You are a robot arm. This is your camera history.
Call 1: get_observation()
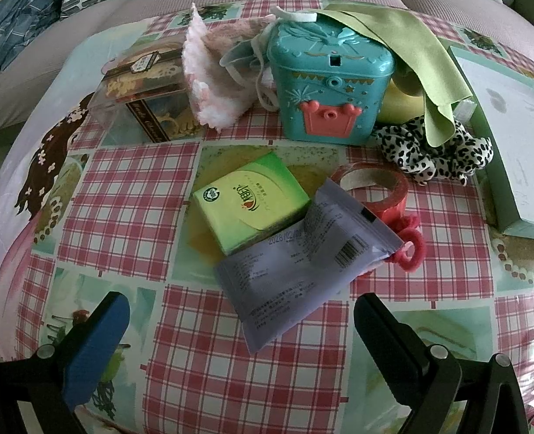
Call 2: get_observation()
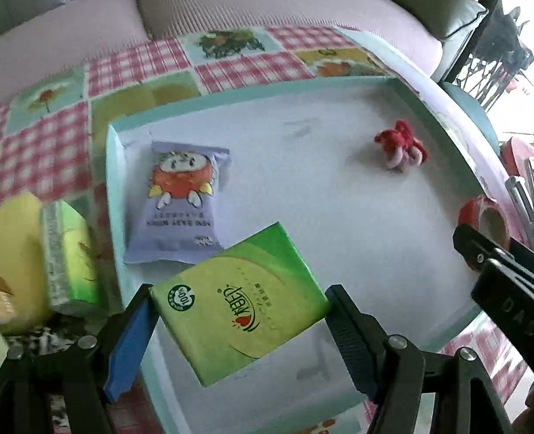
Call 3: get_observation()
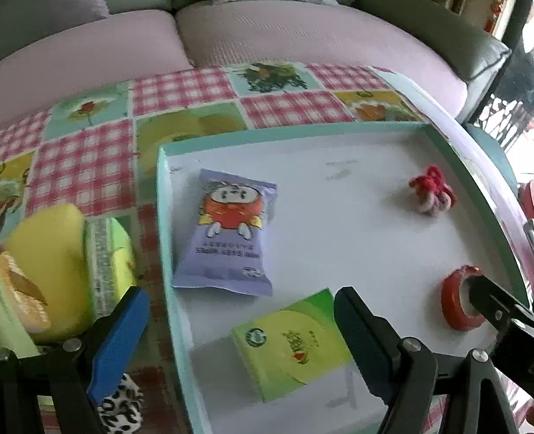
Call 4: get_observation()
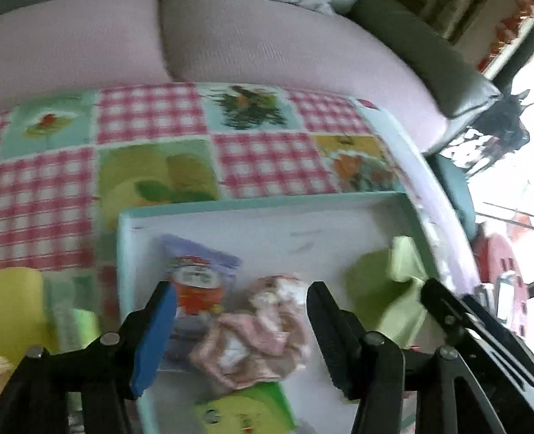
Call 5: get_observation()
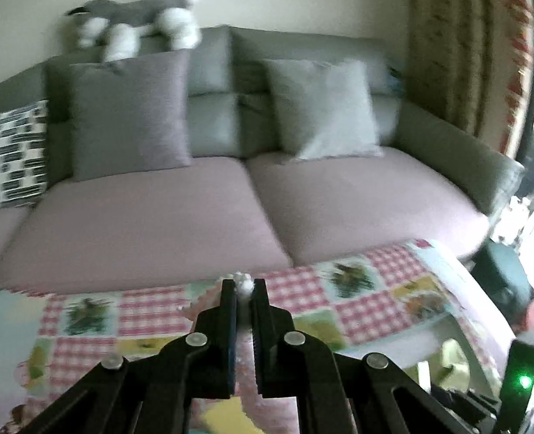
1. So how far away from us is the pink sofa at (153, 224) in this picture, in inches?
It's roughly 23.4 inches from the lens.
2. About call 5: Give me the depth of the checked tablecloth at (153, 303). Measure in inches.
About 16.5 inches.
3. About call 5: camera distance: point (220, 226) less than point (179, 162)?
yep
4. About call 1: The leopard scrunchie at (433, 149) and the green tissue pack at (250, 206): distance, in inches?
Just about 5.8 inches.
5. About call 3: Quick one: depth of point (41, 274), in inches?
5.1 inches or so.
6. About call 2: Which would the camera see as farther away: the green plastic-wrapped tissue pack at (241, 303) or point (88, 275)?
Point (88, 275) is more distant.
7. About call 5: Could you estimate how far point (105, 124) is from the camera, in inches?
It's roughly 26.6 inches from the lens.
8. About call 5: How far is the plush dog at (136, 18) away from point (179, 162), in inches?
Around 25.0 inches, point to point.
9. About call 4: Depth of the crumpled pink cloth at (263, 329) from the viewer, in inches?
Roughly 6.4 inches from the viewpoint.
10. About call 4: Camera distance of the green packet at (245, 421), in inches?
Close to 5.5 inches.
